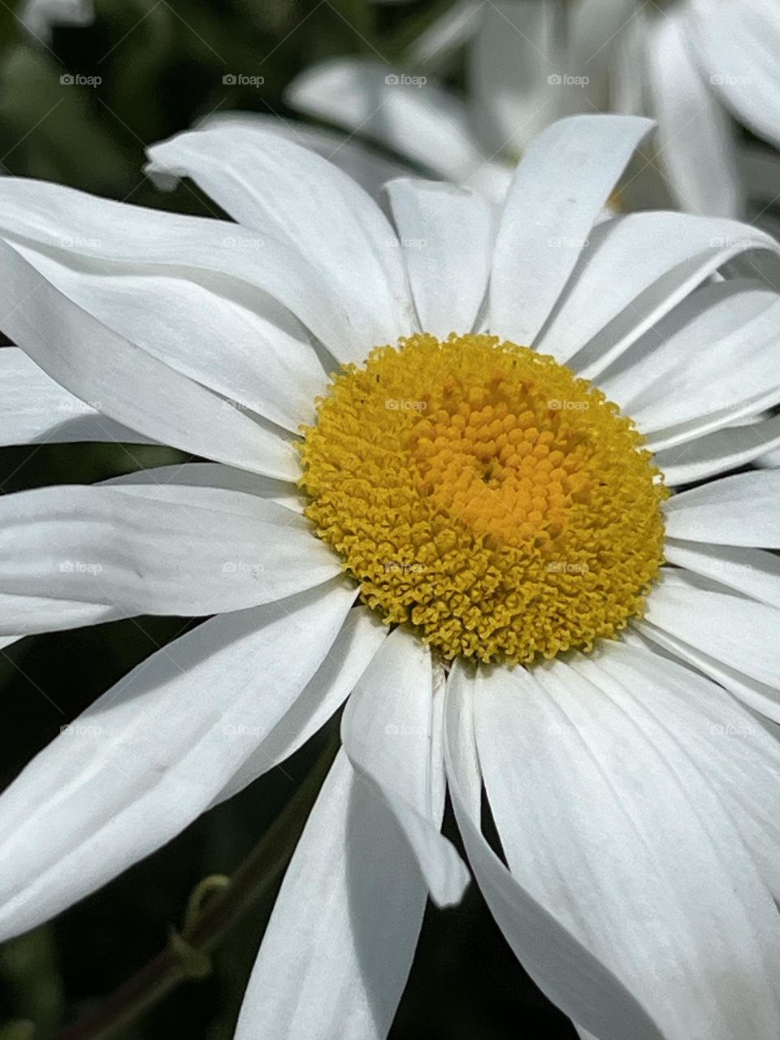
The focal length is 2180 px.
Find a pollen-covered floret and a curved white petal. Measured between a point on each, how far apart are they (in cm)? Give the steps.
Pollen-covered floret: at (485, 496), depth ≈ 13.3 cm
Curved white petal: at (200, 336), depth ≈ 13.3 cm
Difference across the image ≈ 2.0 cm
Depth difference = 13.3 - 13.3 = 0.0 cm
Distance = √(difference across the image² + depth difference²) = √(2.0² + 0.0²) = 2.0 cm
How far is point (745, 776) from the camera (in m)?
0.130
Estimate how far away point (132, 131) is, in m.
0.170
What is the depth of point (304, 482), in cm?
13.2
